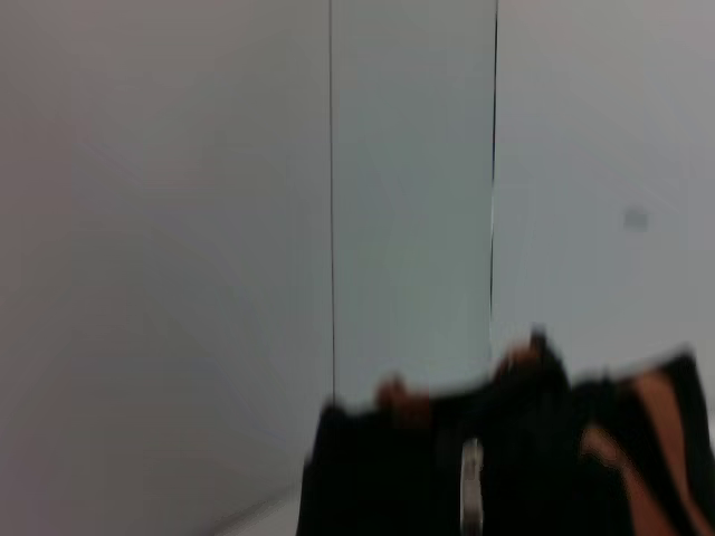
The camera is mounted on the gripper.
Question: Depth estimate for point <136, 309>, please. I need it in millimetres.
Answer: Approximately 566 mm.

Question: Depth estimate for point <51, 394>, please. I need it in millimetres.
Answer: Approximately 513 mm.

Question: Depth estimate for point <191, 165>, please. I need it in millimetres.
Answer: Approximately 596 mm.

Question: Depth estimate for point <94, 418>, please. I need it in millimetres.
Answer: Approximately 541 mm.

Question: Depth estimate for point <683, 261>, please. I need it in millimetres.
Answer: Approximately 883 mm.

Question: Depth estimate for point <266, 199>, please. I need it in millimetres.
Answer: Approximately 668 mm.

